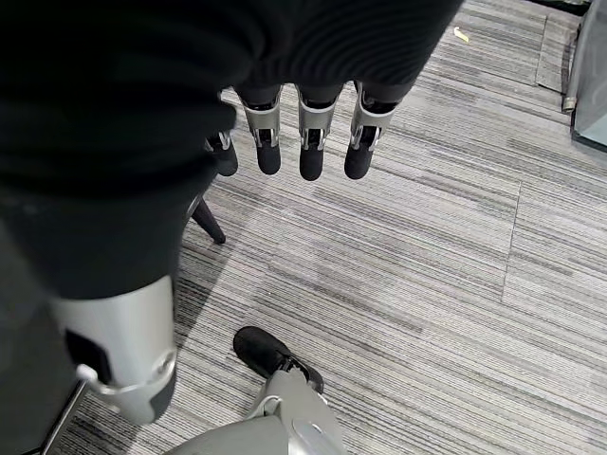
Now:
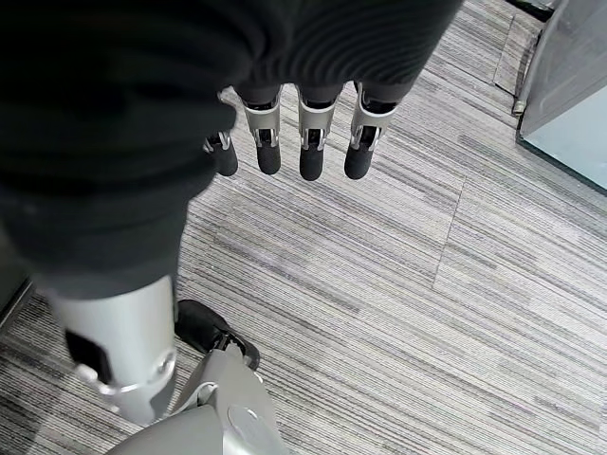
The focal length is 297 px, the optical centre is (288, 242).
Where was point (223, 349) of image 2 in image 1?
[286, 371]
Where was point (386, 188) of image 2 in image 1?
[435, 201]
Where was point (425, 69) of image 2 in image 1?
[460, 81]
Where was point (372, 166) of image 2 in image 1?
[417, 181]
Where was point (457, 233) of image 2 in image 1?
[521, 241]
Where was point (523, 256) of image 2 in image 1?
[601, 259]
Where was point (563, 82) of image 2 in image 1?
out of view
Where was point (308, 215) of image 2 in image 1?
[356, 236]
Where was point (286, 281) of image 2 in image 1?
[342, 303]
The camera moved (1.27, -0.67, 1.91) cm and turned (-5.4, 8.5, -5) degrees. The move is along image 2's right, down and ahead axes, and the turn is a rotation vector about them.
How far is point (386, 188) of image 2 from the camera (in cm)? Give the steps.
Same point in image 1: (435, 201)
Lens distortion: small
Corrected for the turn = (435, 201) rotated by (5.4, -8.5, 5) degrees = (389, 186)
Parallax in x = 389 - 386 = 3 px, too small to triangulate
Depth ≈ 66.6 cm
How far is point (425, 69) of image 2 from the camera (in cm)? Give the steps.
Same point in image 1: (460, 81)
Lens distortion: small
Corrected for the turn = (460, 81) rotated by (5.4, -8.5, 5) degrees = (427, 71)
Parallax in x = 427 - 425 = 2 px, too small to triangulate
Depth ≈ 76.9 cm
